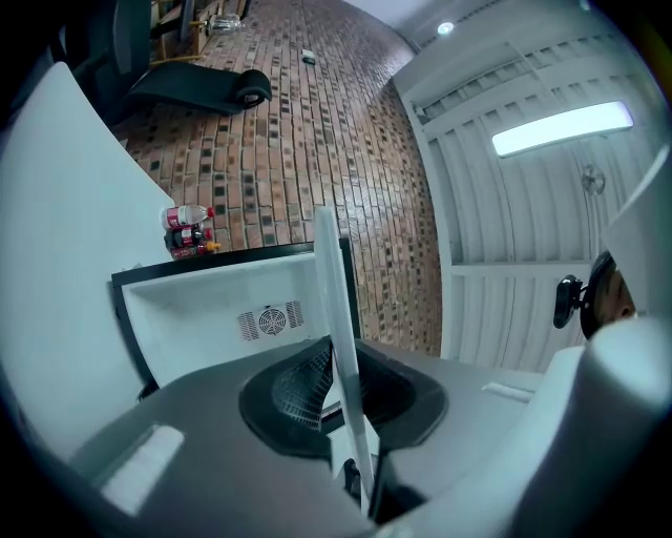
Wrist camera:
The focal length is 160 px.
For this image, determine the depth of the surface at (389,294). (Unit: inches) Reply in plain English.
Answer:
The surface at (389,294) sits about 37.0 inches away.
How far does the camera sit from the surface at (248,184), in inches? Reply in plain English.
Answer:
Somewhere near 21.6 inches.
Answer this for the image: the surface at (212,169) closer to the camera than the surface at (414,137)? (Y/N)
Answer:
Y
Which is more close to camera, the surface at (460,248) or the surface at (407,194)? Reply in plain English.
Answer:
It's the surface at (407,194).
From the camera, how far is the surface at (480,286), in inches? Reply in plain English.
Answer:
Maybe 52.6 inches.
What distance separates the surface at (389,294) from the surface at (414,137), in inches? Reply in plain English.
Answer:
Around 58.4 inches.
